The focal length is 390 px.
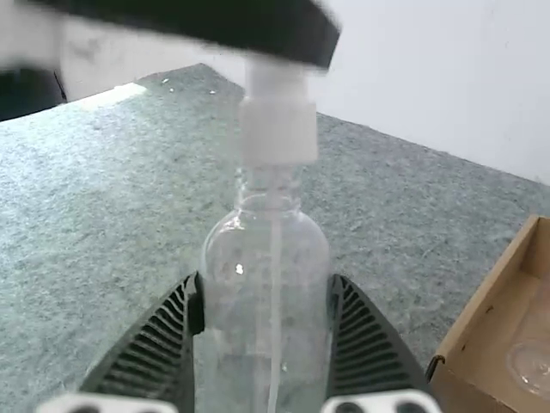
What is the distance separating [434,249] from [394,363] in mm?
254

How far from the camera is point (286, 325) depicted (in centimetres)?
13.1

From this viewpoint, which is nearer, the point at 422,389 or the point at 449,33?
the point at 422,389

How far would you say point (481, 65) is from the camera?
39.2 cm

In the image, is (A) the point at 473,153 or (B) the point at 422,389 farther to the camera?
(A) the point at 473,153

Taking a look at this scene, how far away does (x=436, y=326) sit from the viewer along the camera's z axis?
0.875 feet

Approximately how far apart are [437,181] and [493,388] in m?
0.216

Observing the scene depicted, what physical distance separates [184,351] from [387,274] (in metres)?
0.226

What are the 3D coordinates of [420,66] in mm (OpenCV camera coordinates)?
(152, -155, 430)

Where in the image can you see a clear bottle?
[265, 274]

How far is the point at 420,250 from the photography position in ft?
1.053

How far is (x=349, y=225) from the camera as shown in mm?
345

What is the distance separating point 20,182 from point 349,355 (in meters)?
0.431

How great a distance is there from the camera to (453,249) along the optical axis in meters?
0.324

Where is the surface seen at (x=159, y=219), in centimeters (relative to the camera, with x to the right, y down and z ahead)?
(-11.4, 1.1, 35.6)

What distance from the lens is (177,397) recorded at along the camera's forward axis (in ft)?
0.281

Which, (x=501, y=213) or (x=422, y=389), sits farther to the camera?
(x=501, y=213)

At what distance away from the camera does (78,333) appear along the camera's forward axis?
10.35 inches
